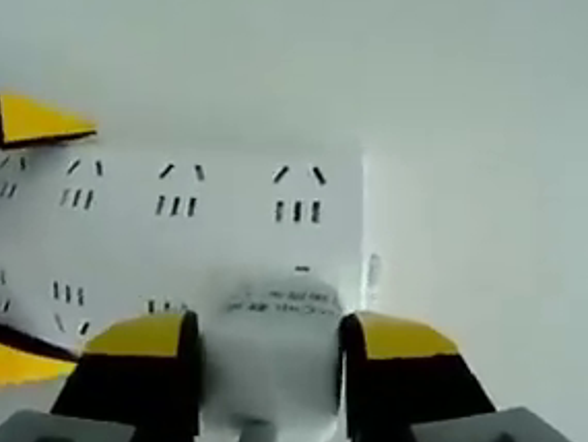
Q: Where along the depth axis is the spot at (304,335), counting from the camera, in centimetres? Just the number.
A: 10.6
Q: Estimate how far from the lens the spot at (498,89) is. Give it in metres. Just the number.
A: 0.181
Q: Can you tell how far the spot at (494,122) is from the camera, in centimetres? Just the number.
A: 18.0
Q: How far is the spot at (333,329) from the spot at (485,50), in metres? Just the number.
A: 0.154
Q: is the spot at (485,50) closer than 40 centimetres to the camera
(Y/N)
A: Y
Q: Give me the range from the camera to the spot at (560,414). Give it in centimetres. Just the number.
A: 16.2
